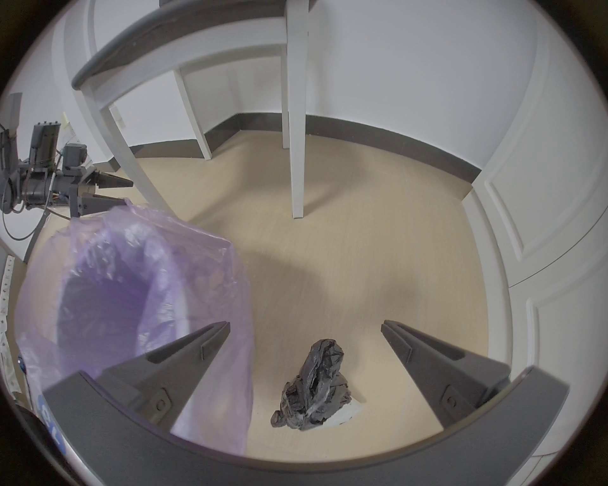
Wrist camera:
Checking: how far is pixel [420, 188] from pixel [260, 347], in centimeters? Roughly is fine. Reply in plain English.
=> The vector from pixel [420, 188] to pixel [260, 347] has a length of 68 cm.
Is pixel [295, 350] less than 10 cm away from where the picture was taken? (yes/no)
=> No
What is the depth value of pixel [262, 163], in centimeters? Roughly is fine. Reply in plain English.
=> The range from the camera to pixel [262, 163] is 54 cm.
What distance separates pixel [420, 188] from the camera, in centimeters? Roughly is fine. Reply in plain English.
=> Pixel [420, 188] lies at roughly 50 cm from the camera.
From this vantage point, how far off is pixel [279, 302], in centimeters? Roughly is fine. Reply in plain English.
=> The estimated depth of pixel [279, 302] from the camera is 31 cm.
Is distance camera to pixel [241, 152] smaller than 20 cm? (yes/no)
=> No
